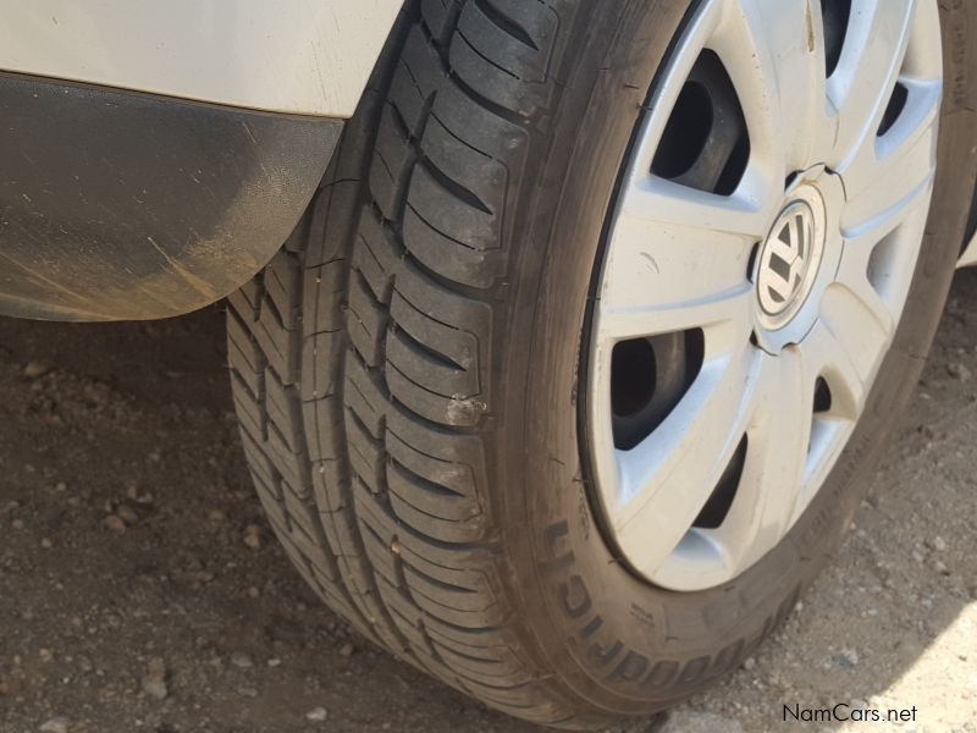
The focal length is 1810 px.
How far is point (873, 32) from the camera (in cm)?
99.4
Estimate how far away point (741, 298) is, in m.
0.957
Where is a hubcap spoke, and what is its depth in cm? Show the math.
Position in the image: (684, 458)
Edge pixels: (625, 551), (750, 348)
Apparent size = √((750 - 625)² + (551 - 348)²) = 238 px
Real size ≈ 12.7 cm
Depth = focal length · real size / apparent size = 1810 · 12.7 / 238 = 96.6 cm
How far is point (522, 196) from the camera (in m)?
0.825
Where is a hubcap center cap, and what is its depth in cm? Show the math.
Position in the image: (790, 259)
Edge pixels: (769, 329), (812, 187)
Apparent size = √((812 - 769)² + (329 - 187)²) = 148 px
Real size ≈ 8.2 cm
Depth = focal length · real size / apparent size = 1810 · 8.2 / 148 = 100.3 cm
